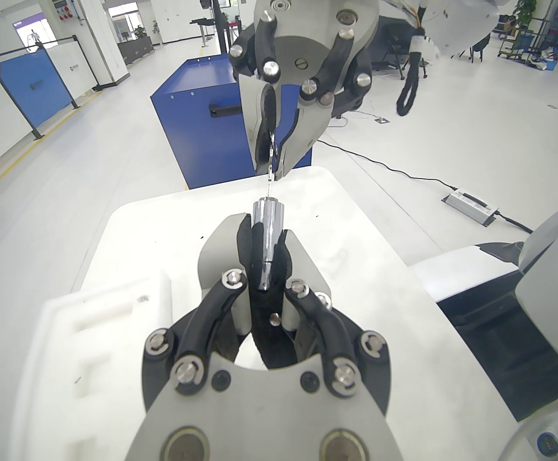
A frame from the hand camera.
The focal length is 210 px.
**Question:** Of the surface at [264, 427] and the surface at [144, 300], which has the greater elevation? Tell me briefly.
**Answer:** The surface at [264, 427] is higher.

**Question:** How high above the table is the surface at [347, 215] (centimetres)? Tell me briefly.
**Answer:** It's 0.0cm up.

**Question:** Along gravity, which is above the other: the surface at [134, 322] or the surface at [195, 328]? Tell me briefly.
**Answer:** The surface at [195, 328] is higher.

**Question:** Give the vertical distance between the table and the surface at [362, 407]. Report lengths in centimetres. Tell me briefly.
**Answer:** Its height is 24.9cm.

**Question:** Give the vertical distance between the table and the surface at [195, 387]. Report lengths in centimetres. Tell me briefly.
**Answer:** Its height is 25.4cm.

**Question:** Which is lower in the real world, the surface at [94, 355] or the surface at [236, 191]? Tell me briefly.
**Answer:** The surface at [236, 191] is lower.

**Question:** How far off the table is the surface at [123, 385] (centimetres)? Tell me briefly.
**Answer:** It's 3.0cm up.

